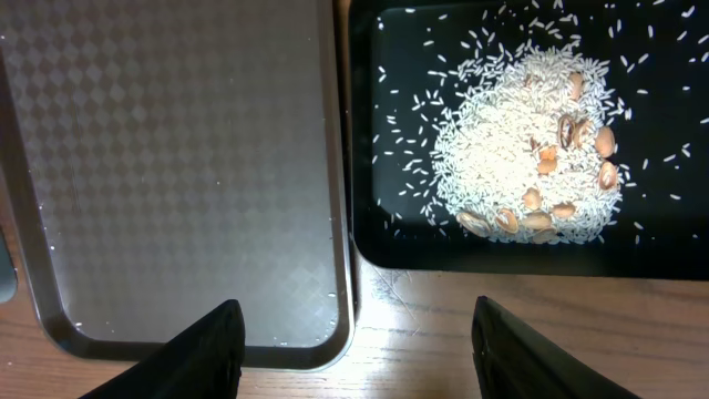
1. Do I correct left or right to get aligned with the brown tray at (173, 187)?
Hmm, left.
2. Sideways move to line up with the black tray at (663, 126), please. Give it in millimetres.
It comes to 206 mm to the right.
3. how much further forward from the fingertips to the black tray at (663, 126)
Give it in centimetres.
About 16.5 cm, forward only.
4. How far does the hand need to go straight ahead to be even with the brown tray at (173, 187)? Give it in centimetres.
That'd be 20.3 cm.
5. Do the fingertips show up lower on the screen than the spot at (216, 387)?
No.
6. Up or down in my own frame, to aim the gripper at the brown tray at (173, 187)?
It's down.
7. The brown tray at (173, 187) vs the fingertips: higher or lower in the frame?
The brown tray at (173, 187) is higher in the frame.
